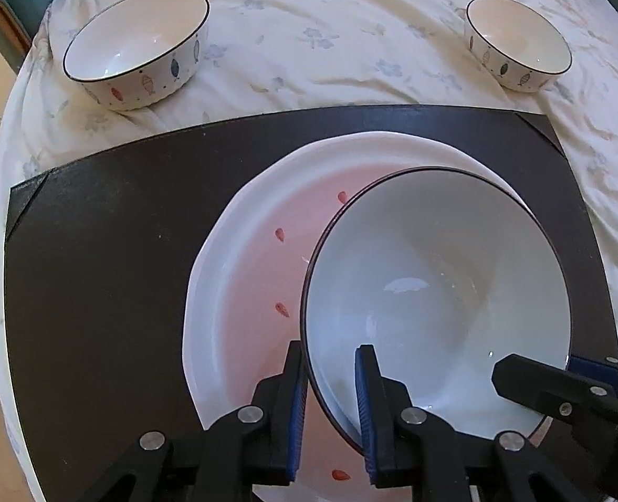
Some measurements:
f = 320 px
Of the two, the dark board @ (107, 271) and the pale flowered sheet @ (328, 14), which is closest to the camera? The dark board @ (107, 271) and the pale flowered sheet @ (328, 14) differ in depth, and the closer of them is the dark board.
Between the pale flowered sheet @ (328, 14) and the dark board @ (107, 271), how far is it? The estimated distance from the pale flowered sheet @ (328, 14) to the dark board @ (107, 271) is 0.281 metres.
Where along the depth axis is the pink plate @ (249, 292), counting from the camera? The camera is separated from the pink plate @ (249, 292) by 0.144 metres.
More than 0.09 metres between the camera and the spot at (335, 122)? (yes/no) yes
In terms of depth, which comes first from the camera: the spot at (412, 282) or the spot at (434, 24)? Of the spot at (412, 282) and the spot at (434, 24), the shallower in depth is the spot at (412, 282).
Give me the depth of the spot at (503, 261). Relative to the camera, the spot at (503, 261) sits at a depth of 0.126 metres.
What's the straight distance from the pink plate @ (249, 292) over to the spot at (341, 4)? Taking depth into account, the pink plate @ (249, 292) and the spot at (341, 4) are 0.289 metres apart.
